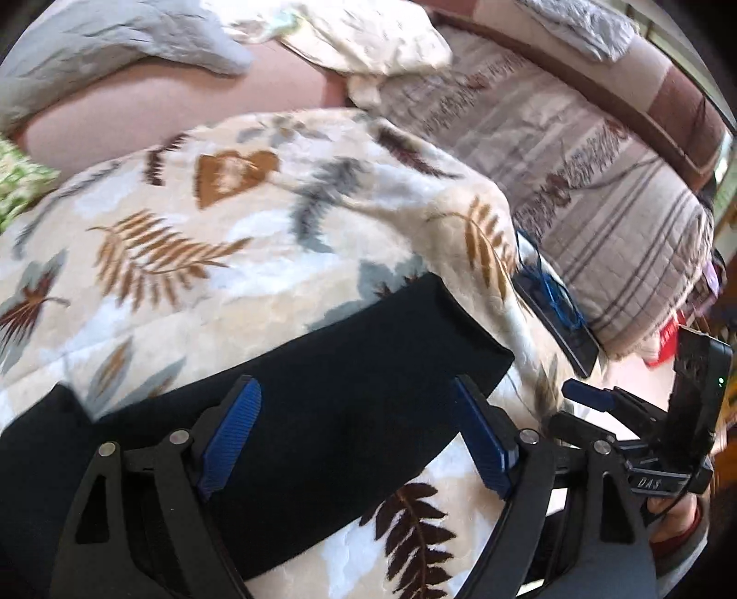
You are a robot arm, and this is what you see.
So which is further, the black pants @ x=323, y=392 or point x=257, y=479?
The black pants @ x=323, y=392.
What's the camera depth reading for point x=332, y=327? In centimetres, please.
20.5cm.
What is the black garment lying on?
The black garment is lying on a cream blanket with a leaf pattern.
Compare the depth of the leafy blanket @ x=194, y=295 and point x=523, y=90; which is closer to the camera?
The leafy blanket @ x=194, y=295.
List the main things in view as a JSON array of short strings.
["black garment", "leaf-patterned blanket", "striped cushion", "grey cloth item", "white cloth", "dark phone-like device", "blue cable", "black grippers with blue pads", "person's hand"]
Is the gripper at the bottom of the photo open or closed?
The gripper is open, with its two jaws spread apart.
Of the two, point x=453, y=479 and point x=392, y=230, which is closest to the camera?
Point x=453, y=479.
